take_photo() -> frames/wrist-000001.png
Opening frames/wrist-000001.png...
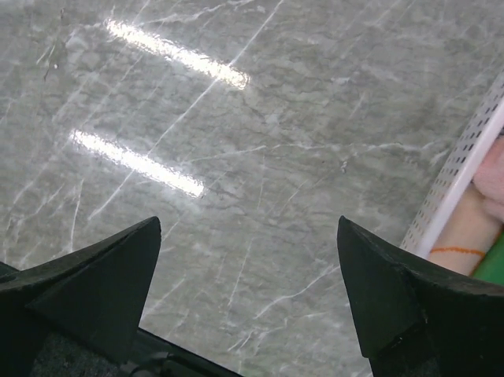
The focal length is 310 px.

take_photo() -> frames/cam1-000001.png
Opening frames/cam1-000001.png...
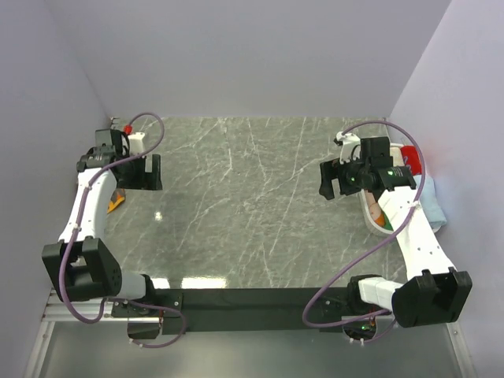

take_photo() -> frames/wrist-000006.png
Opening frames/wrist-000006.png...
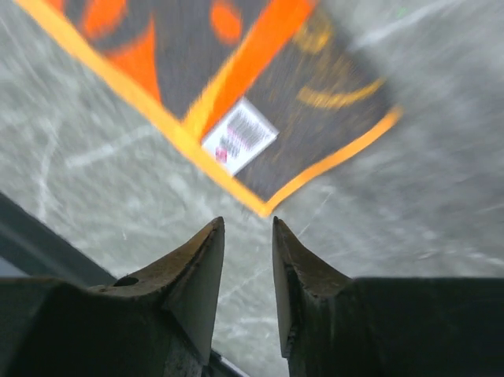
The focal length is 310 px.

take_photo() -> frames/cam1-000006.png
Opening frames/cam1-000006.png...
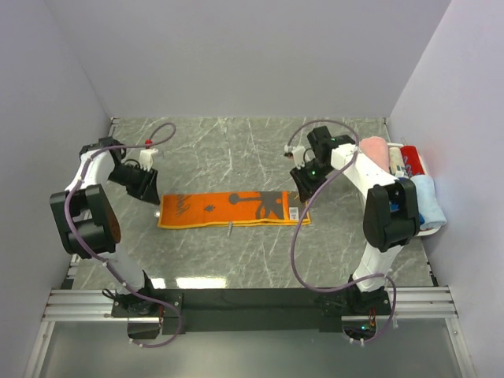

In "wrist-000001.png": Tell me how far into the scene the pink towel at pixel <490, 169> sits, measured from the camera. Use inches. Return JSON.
{"result_in": 8.3}
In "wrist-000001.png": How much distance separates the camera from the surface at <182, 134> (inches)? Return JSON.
{"result_in": 13.0}
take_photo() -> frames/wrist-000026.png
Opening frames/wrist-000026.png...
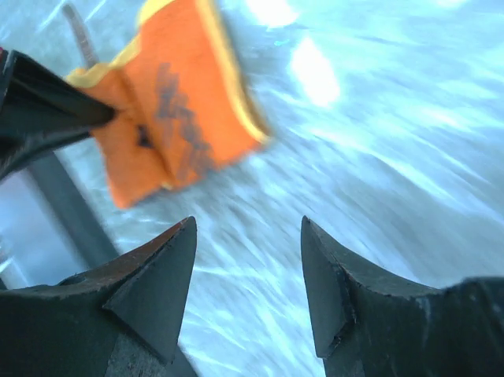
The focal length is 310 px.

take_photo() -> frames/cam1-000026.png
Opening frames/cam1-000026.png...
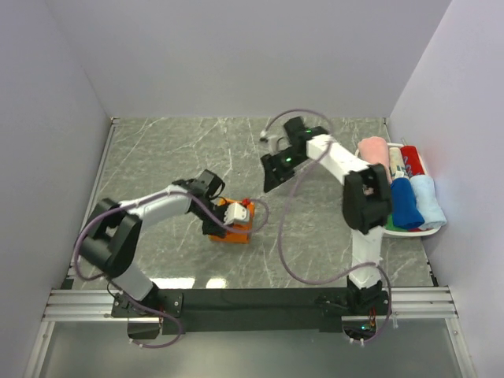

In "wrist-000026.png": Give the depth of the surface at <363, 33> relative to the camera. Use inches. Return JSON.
{"result_in": 6.4}
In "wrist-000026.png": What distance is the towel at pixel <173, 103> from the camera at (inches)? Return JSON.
{"result_in": 9.5}
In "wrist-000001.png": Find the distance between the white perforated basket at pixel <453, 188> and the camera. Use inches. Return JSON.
{"result_in": 8.9}
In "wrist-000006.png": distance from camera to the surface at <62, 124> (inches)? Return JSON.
{"result_in": 9.5}
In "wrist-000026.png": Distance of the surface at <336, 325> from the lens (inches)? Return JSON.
{"result_in": 3.2}
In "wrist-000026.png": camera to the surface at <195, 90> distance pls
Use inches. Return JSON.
{"result_in": 8.9}
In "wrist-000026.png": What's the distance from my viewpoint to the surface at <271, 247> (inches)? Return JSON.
{"result_in": 9.8}
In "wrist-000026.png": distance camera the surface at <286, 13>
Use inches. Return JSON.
{"result_in": 7.1}
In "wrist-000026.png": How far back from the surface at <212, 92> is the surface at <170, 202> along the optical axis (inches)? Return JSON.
{"result_in": 3.3}
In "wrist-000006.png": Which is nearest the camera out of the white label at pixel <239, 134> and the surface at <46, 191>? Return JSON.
{"result": "white label at pixel <239, 134>"}
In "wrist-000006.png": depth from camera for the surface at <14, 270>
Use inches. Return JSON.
{"result_in": 15.5}
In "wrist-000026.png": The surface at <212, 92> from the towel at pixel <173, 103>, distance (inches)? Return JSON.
{"result_in": 1.6}
